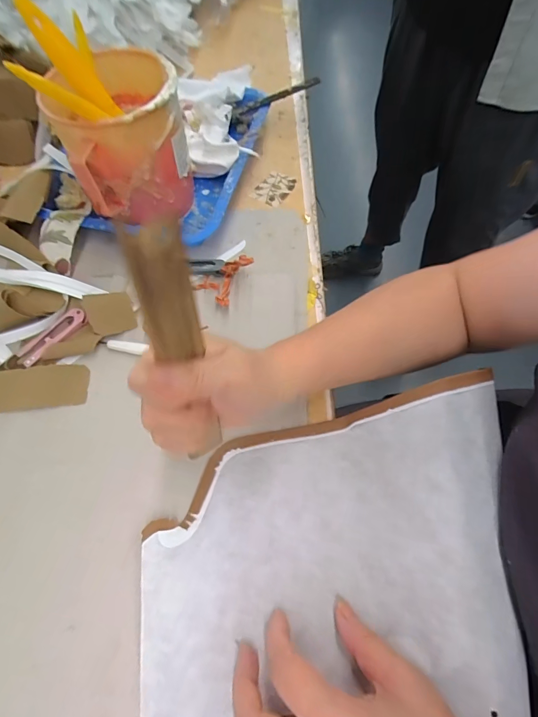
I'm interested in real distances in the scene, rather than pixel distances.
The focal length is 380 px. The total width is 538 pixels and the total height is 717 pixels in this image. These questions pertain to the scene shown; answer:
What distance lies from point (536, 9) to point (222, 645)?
0.75m

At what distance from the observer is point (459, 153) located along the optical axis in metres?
0.62

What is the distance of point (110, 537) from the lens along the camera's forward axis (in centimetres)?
28.1

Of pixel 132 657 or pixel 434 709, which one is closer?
pixel 434 709

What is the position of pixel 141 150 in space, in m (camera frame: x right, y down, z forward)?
(-0.112, -0.183, 0.332)

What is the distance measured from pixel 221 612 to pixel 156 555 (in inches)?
2.33

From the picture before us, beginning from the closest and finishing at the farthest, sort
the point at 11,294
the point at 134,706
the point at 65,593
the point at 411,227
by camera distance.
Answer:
the point at 134,706
the point at 65,593
the point at 11,294
the point at 411,227

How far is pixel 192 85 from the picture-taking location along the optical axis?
1.675ft

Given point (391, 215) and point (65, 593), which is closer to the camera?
point (65, 593)

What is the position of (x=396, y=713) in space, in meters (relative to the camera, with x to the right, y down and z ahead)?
(0.064, 0.177, 0.189)

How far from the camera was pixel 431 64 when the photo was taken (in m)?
0.66

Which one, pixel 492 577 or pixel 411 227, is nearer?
pixel 492 577

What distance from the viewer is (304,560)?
0.887 feet

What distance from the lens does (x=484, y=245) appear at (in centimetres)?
77.5

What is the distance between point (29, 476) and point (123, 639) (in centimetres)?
14.1

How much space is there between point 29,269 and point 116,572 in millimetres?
294

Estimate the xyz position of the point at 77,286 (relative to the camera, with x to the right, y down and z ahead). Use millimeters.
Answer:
(-190, -72, 374)

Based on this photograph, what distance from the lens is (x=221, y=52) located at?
0.61 metres

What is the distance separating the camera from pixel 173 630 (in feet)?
0.83

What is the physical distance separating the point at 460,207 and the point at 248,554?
2.351ft

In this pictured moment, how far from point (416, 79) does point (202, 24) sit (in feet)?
1.26

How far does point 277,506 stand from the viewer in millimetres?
287

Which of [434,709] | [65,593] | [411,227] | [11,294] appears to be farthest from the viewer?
[411,227]
